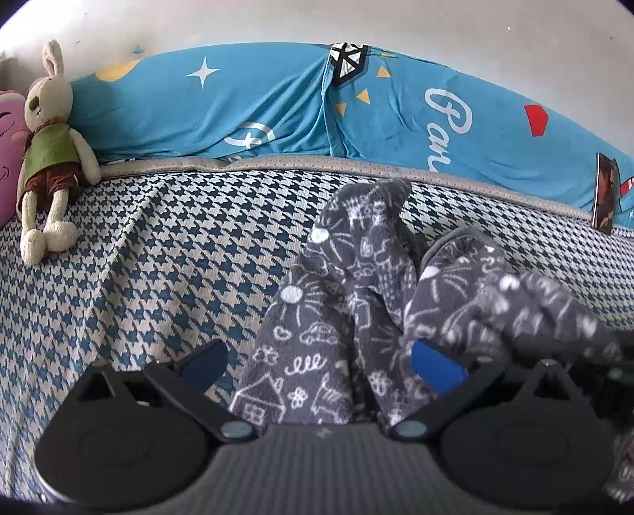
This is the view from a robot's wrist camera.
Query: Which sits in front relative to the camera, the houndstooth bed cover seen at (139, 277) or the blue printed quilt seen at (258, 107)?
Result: I'd say the houndstooth bed cover.
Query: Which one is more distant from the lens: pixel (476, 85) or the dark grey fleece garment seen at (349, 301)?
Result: Pixel (476, 85) is farther.
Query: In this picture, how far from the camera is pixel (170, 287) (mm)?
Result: Roughly 236 millimeters from the viewpoint.
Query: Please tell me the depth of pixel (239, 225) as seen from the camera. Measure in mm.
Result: 294 millimeters.
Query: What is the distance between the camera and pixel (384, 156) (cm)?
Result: 38 centimeters.
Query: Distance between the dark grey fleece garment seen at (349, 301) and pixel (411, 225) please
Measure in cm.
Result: Approximately 14 centimeters.
